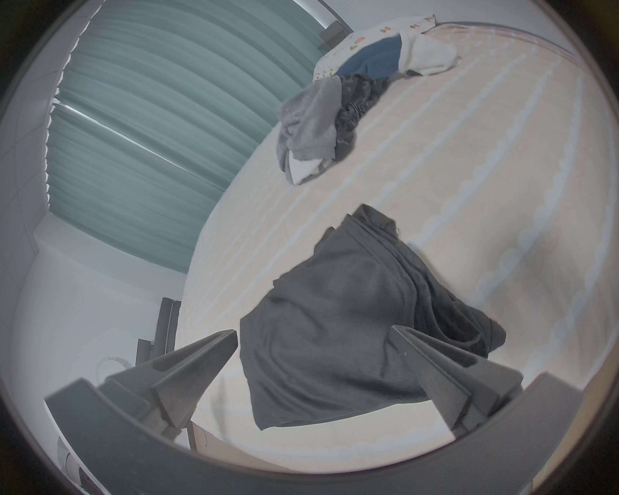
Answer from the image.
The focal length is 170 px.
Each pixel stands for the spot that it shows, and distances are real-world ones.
Q1. How far do you reckon the spot at pixel 390,364 is from the spot at pixel 177,262?
A1. Approx. 9.1 ft

Q2. What is the true 3D distance from the spot at pixel 252,140 to the spot at pixel 206,154?
A2. Approx. 1.5 ft

Q3. Nearer to camera: the spot at pixel 177,262, or the spot at pixel 169,204?
A3. The spot at pixel 169,204

Q4. is the camera less than 7 ft away from the spot at pixel 206,154
True or false?
A4. True

Q5. Can you tell how far the spot at pixel 371,206 is from the camera?
A5. Approx. 0.7 ft

Q6. the depth at the spot at pixel 390,364?
A6. Approx. 0.4 ft

Q7. From the spot at pixel 162,325, how far is the spot at pixel 371,206?
A7. Approx. 8.8 ft

Q8. Give the depth of the spot at pixel 162,325 relative to the camera.
A8. Approx. 5.4 ft

